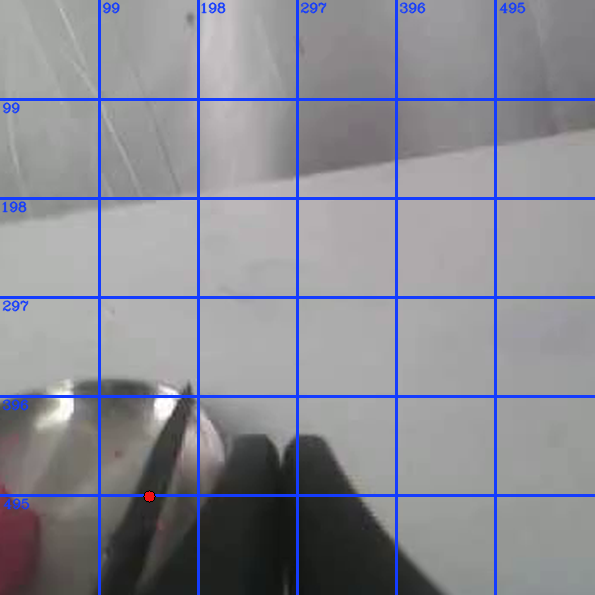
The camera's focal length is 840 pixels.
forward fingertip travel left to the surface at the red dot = 28.9 cm.
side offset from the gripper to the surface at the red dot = 5.9 cm left.
